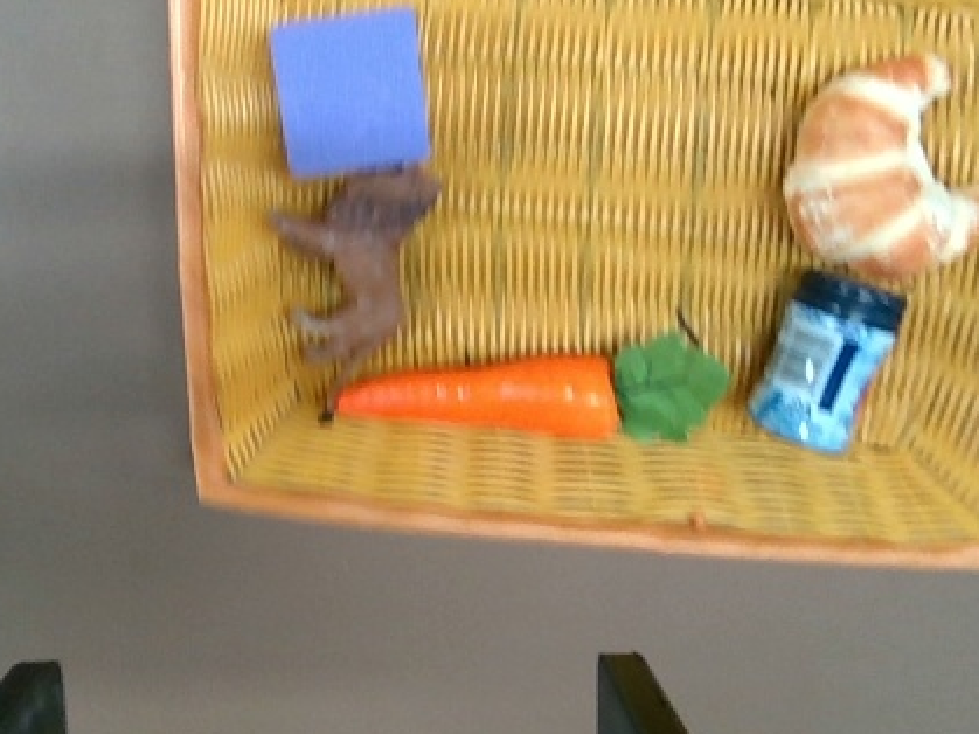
How far forward until the jaws are level with the yellow tray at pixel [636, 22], in m? Format: JSON

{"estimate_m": 0.270}

How far must the fingertips go to be at the brown figurine at pixel [377, 209], in m? Format: JSON

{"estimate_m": 0.276}

What lateral and vertical jog brings the TCP onto the line toward the croissant at pixel [865, 197], in m? Format: JSON Use signs: + is right and down.

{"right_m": 0.213, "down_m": -0.094}

What translation, sideways and vertical only, points the jaws at the yellow tray, in m? Format: JSON Count right and down as positive.

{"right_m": 0.124, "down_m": -0.175}

How far does the TCP still need to travel forward to reach the level of the croissant at pixel [865, 197], in m? Format: JSON

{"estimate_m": 0.230}

